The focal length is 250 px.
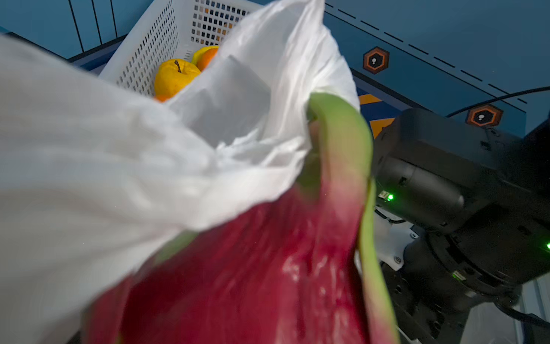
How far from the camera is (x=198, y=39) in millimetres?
503

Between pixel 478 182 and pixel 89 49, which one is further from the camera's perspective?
pixel 89 49

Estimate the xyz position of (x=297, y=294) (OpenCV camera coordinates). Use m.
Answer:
(0.005, 0.027, 0.062)

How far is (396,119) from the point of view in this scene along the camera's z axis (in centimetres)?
18.9

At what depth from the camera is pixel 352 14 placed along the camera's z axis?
0.456 meters

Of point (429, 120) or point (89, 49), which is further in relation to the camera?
point (89, 49)

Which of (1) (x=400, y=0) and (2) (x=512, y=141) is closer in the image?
(2) (x=512, y=141)

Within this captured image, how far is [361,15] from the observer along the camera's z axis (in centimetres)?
45.3

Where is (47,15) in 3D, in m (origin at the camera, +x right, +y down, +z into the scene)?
(-0.328, -0.211, 0.305)

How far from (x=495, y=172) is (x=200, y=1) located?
50.9cm

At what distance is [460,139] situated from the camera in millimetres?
172

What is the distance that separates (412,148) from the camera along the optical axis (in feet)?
0.552

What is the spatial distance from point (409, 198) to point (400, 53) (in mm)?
376

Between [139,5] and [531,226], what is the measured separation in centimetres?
59.3

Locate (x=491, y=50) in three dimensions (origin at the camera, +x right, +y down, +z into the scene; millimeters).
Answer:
(321, -172, 422)

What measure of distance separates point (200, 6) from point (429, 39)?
41.0 cm

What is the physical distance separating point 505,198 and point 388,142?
65mm

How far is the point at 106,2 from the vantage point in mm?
375

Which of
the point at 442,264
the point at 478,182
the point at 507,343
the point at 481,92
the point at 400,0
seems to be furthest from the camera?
the point at 481,92

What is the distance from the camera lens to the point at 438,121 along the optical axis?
0.583 ft

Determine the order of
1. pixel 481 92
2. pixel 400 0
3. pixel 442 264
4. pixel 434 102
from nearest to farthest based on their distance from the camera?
pixel 442 264, pixel 400 0, pixel 481 92, pixel 434 102

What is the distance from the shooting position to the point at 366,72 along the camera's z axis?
0.507 metres

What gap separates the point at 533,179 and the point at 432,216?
0.051 meters
